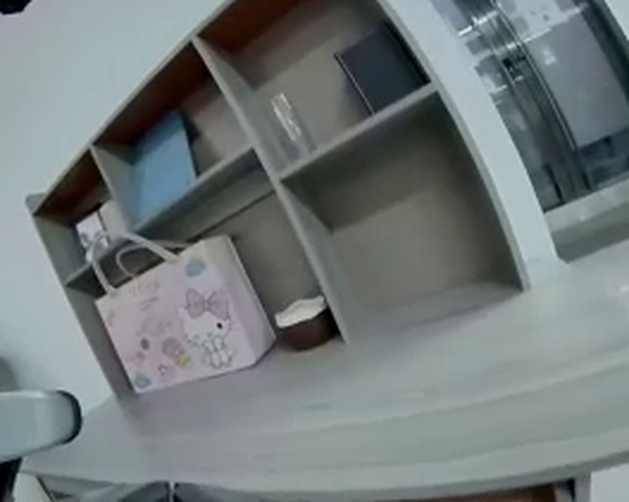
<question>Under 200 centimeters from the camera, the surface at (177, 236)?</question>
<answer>Yes.</answer>
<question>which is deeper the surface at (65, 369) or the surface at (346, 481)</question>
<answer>The surface at (65, 369).</answer>
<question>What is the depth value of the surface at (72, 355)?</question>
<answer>96.4 centimeters.</answer>
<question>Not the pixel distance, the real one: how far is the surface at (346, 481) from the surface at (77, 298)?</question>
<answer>79.9 centimeters.</answer>
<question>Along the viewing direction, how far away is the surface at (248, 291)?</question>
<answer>68.4 centimeters.</answer>
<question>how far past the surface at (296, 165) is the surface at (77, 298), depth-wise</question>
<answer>22.7 centimeters.</answer>
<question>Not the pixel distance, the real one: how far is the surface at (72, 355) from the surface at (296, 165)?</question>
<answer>99.2 centimeters.</answer>
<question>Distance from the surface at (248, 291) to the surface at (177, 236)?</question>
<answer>20.2 centimeters.</answer>
